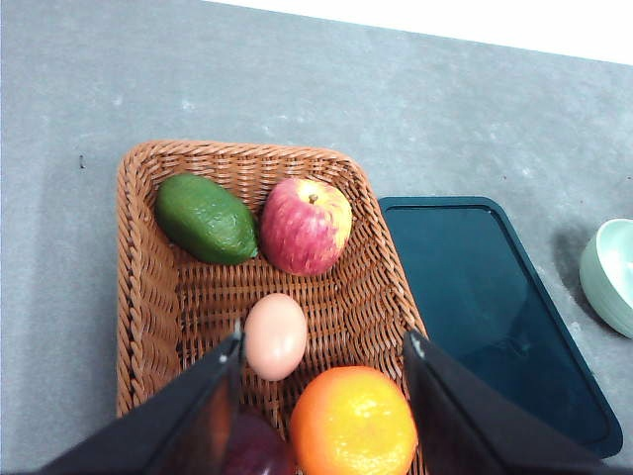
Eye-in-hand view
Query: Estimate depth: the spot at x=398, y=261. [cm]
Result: 34.9
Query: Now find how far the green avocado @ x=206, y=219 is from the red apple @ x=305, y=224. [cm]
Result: 7.1
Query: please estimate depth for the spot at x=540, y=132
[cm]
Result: 65.0
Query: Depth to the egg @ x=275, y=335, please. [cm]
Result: 29.9
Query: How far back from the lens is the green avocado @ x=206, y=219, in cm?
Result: 32.2
